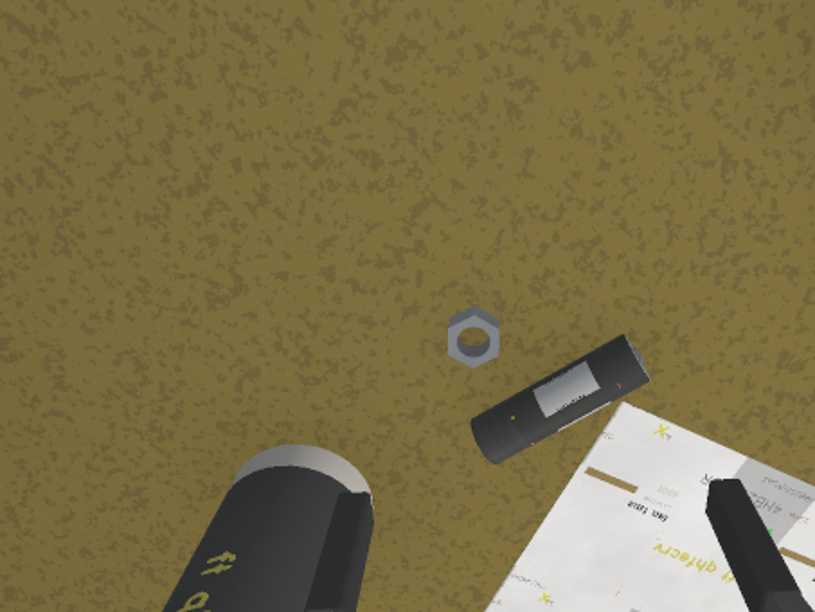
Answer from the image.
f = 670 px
Input: Do we move right or left to line up with the surface at (313, 301)?
Output: Pretty sure it's left.
Input: Question for the scene: gripper goes 20 cm ahead in its facing direction — is the nut still beyond it? (Y/N)
Output: N
Input: How far left/right must the TCP travel to sit in line with the bottle in centimetres? A rough figure will do.
Output: Something like 9 cm left.
Input: how far is the surface at (144, 501) off the gripper centerline, left or right in centimetres? A rough figure will do.
Output: 16 cm left, approximately.
